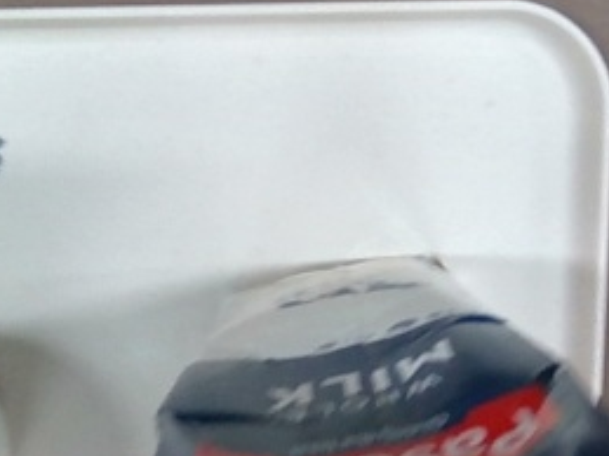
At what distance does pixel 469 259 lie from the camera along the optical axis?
29.3cm

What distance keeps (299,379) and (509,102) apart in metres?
0.150

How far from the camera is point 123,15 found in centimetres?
28.5

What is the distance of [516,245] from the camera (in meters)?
0.291

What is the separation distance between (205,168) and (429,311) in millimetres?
116

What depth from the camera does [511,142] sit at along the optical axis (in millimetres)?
286

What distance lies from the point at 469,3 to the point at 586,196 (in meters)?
0.071

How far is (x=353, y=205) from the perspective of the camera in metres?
0.291

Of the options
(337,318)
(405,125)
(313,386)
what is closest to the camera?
(313,386)

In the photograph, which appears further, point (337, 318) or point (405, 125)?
point (405, 125)

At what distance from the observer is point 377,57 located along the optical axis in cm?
28.3

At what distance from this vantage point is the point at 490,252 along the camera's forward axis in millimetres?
292

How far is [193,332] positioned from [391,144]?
0.088 m

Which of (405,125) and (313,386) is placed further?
(405,125)

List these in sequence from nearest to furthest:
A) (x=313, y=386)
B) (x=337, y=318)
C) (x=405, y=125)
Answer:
(x=313, y=386)
(x=337, y=318)
(x=405, y=125)

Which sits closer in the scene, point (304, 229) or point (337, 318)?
point (337, 318)

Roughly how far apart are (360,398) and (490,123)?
15.8 cm

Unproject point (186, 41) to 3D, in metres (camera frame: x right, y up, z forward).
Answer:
(-0.035, 0.056, 0.285)

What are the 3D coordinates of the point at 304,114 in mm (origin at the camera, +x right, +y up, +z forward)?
(1, 35, 287)

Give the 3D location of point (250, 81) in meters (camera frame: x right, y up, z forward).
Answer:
(-0.016, 0.045, 0.286)

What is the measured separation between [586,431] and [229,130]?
190 mm

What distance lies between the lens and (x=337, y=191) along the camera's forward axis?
0.954ft

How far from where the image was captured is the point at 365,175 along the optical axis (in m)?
0.289
